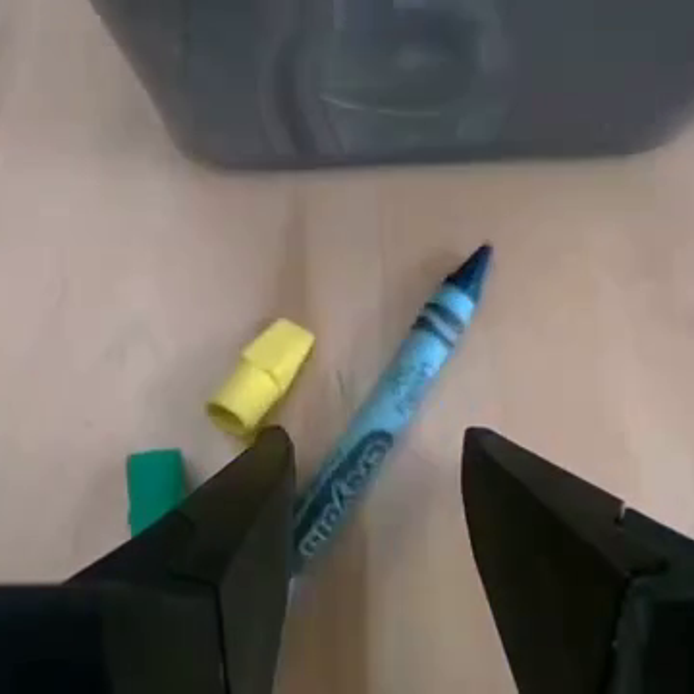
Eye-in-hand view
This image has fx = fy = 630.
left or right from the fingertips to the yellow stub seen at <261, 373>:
left
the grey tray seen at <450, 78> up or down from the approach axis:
up
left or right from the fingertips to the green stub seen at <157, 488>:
left
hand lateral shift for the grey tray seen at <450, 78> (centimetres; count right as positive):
1.1
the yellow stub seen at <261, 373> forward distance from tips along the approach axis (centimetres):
0.9
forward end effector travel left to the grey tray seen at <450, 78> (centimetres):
2.5
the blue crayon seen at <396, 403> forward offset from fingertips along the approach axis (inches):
0.3
